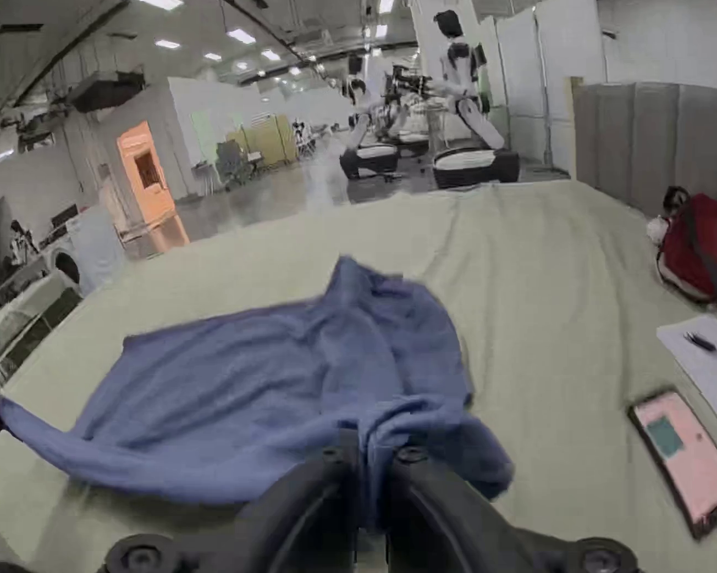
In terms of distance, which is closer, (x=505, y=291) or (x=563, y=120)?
(x=505, y=291)

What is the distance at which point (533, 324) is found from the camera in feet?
1.20

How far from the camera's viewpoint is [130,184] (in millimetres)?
6117

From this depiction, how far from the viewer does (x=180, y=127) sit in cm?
561.0

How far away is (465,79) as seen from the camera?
1876 millimetres

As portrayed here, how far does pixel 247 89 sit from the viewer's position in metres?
6.55

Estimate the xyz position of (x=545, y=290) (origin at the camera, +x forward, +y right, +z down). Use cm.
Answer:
(42.2, 28.5, 0.3)

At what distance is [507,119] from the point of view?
133.92 inches

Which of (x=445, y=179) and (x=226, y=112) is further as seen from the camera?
(x=226, y=112)

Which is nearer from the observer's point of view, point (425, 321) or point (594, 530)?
point (594, 530)

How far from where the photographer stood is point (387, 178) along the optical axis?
133.58 inches

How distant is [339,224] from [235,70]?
26.792 feet

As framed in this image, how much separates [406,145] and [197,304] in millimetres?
4395

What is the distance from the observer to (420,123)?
4.44 meters

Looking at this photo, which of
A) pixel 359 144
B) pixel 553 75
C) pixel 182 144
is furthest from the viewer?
pixel 182 144

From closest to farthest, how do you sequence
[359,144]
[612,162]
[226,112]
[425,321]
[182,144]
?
[425,321]
[612,162]
[359,144]
[182,144]
[226,112]

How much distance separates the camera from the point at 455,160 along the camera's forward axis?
7.392 feet

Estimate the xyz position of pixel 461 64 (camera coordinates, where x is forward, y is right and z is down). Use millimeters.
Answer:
(1820, 713, -1625)

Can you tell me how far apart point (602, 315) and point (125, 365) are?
81.8 centimetres

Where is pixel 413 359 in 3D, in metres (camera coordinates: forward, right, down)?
(0.364, 0.066, 0.088)

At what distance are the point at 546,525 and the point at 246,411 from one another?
33.6 centimetres

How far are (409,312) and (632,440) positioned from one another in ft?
1.07

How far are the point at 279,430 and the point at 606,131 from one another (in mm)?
1070
